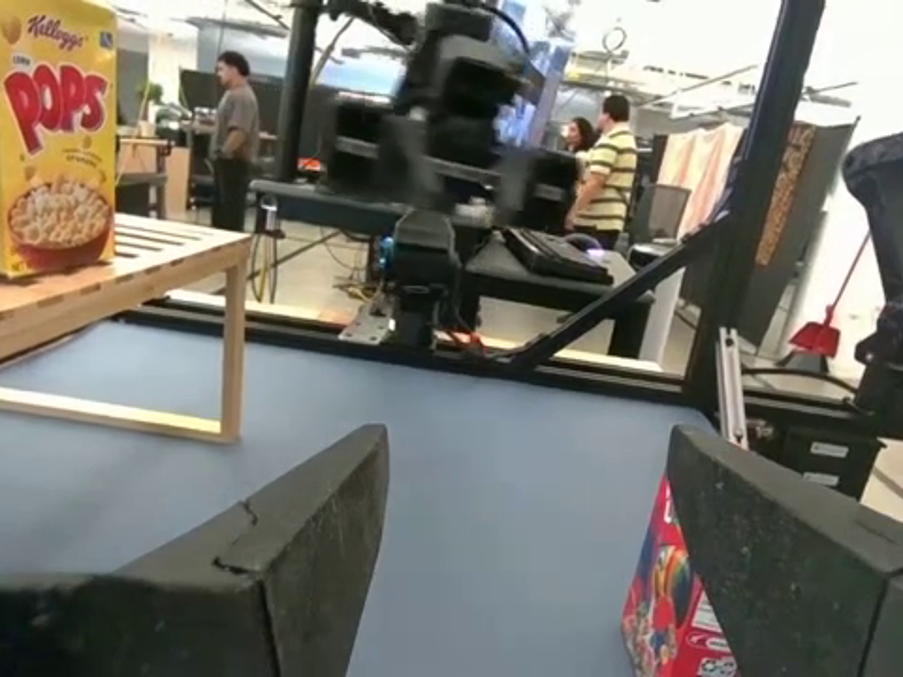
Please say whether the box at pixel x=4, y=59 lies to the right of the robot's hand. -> no
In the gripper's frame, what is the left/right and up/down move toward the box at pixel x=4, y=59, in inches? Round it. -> It's 7 inches left and 3 inches up in the gripper's frame.
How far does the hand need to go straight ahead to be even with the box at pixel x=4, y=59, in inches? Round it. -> Still 6 inches.
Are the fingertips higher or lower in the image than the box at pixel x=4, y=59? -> The fingertips are lower in the image.
